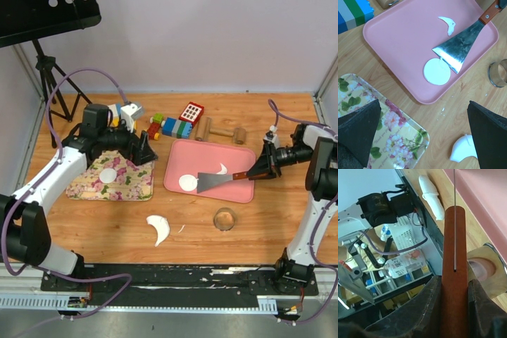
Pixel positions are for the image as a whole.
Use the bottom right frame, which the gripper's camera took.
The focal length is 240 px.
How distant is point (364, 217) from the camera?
682mm

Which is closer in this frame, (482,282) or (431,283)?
(431,283)

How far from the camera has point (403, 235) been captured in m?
1.187

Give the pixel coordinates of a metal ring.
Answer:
(491, 269)

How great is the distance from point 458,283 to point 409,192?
0.631 metres

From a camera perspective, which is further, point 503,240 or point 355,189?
point 355,189

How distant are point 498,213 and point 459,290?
0.129 m

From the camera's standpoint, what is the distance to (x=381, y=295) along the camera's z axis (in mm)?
4539

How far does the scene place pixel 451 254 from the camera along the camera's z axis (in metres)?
0.138

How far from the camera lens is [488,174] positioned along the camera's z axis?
209 millimetres

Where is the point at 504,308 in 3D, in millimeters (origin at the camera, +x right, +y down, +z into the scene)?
(116, 77, 323)

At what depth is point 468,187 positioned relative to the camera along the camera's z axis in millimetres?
268

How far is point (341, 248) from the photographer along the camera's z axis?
3.802 feet

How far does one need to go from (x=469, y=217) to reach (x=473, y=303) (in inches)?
9.26

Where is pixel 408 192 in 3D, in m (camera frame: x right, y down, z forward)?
(-0.037, -0.181, 0.725)

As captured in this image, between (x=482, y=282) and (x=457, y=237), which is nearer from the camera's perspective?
(x=457, y=237)

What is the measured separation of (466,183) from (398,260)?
0.905 metres

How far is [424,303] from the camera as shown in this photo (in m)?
0.103
